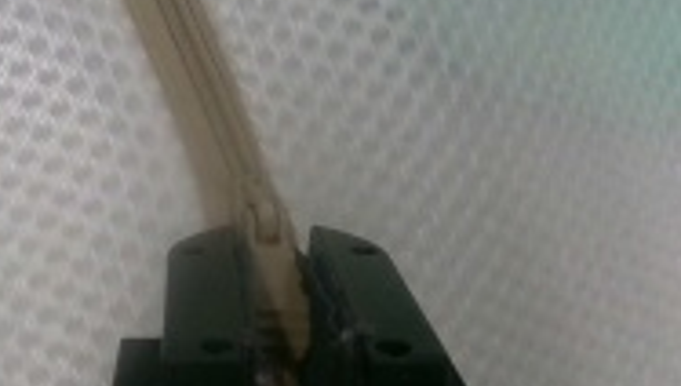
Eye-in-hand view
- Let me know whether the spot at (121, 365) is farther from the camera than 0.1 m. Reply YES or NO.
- NO
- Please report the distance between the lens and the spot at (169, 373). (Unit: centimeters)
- 7.5 cm
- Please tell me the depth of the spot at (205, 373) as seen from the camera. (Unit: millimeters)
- 76 mm
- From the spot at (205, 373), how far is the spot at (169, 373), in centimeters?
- 0.4 cm
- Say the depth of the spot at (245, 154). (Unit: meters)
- 0.122 m
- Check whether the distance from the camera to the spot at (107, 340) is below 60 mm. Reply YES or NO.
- NO
